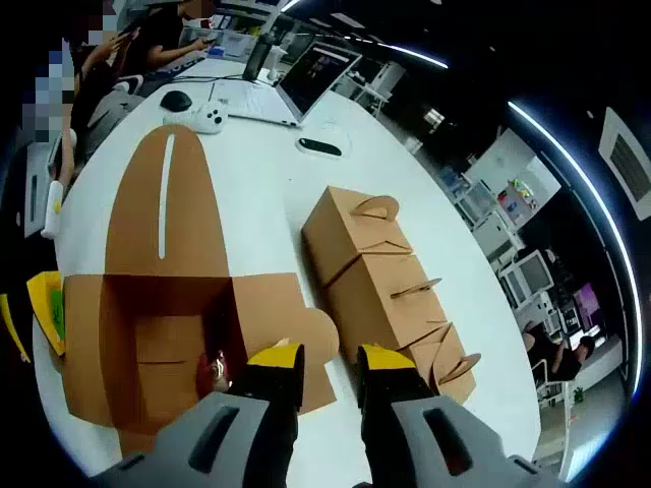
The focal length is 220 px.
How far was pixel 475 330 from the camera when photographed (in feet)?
1.238

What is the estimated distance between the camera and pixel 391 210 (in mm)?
250

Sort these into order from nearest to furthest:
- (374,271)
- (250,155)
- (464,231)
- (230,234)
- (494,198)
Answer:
(374,271), (230,234), (250,155), (464,231), (494,198)

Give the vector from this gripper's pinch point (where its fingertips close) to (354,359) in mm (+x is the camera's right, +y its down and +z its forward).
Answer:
(15, 67, 79)

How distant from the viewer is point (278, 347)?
9.7 centimetres

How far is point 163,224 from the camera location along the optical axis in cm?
9.6

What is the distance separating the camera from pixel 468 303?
16.64 inches

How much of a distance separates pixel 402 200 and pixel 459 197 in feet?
8.953

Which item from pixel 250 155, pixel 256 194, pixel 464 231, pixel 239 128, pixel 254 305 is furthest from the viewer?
pixel 464 231

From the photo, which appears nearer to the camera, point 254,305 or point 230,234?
point 254,305

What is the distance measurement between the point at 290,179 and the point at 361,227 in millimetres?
193

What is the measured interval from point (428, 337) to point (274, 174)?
0.329m

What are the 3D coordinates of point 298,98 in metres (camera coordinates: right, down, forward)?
(-0.092, -0.428, 0.511)

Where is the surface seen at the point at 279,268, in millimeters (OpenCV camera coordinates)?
(-60, 28, 246)

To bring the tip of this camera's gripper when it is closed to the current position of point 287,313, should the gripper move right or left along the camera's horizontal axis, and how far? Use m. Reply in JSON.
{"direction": "left", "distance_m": 0.039}

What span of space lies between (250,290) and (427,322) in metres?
0.166

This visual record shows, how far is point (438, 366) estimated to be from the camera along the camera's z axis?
158mm

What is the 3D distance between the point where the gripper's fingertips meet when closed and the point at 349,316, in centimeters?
9.1

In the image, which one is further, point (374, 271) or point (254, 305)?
point (374, 271)

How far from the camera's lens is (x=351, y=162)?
0.532 meters

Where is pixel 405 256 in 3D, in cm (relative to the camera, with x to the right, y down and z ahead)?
(8.6, 1.3, 23.6)

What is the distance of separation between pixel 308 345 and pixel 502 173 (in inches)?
188.84

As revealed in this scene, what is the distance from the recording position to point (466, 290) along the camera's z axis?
454 millimetres

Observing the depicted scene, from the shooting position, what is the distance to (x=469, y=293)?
17.86 inches

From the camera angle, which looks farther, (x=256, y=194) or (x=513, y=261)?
(x=513, y=261)

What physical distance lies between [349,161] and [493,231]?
9.003ft

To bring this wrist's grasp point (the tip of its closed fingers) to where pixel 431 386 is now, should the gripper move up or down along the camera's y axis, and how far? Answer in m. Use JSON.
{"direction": "down", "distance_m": 0.069}
